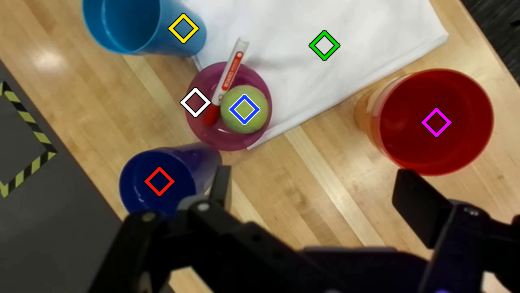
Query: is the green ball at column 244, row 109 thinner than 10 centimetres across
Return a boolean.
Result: true
